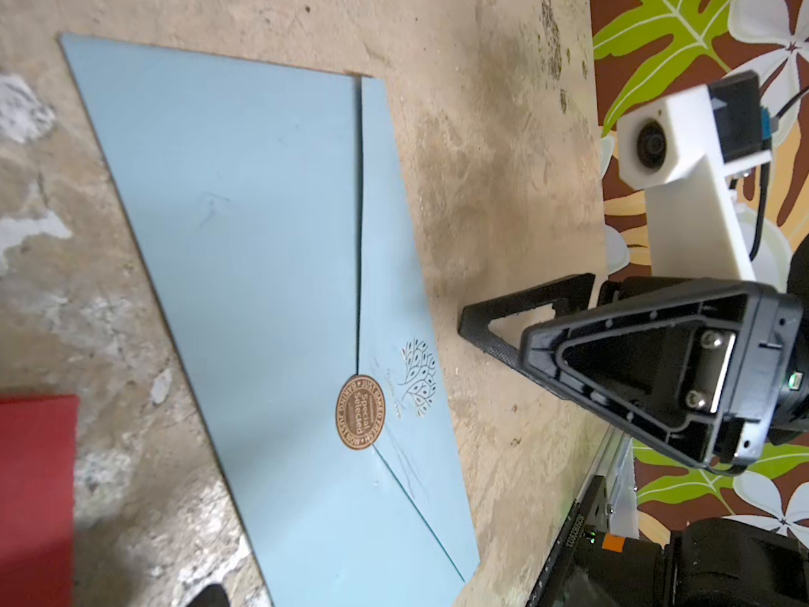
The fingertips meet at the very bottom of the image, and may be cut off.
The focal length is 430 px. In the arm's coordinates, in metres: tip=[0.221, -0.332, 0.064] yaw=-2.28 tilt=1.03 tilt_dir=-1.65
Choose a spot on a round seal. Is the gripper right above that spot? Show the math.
Round seal: at (360, 399)
Going straight down, the gripper lands at: (261, 553)
Offset right in the picture ~ 0.042 m
Offset up in the picture ~ 0.042 m
Picture right, in the arm's axes = (cos(yaw), sin(yaw)) = (cos(-2.28), sin(-2.28)) = (-0.651, -0.759)
Picture up, in the arm's axes = (-sin(yaw), cos(yaw)) = (0.759, -0.651)
Move = offset right * picture right + offset up * picture up = 0.042 * (-0.651, -0.759) + 0.042 * (0.759, -0.651) = (0.005, -0.059) m
Goal = tip + move = (0.221, -0.332) + (0.005, -0.059) = (0.226, -0.391) m
Length of the move = sqrt(0.005**2 + (-0.059)**2) = 0.059 m
Lined up (within 0.02 m)? 0.059 >= 0.02, so no
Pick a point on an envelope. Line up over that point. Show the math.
Envelope: at (255, 162)
Going straight down, the gripper lands at: (261, 553)
Offset right in the picture ~ -0.008 m
Offset up in the picture ~ 0.108 m
Picture right, in the arm's axes = (cos(yaw), sin(yaw)) = (cos(-2.28), sin(-2.28)) = (-0.651, -0.759)
Picture up, in the arm's axes = (-sin(yaw), cos(yaw)) = (0.759, -0.651)
Move = offset right * picture right + offset up * picture up = -0.008 * (-0.651, -0.759) + 0.108 * (0.759, -0.651) = (0.087, -0.064) m
Goal = tip + move = (0.221, -0.332) + (0.087, -0.064) = (0.308, -0.396) m
Length of the move = sqrt(0.087**2 + (-0.064)**2) = 0.108 m
Lined up already (within 0.02 m)? 0.108 >= 0.02, so no
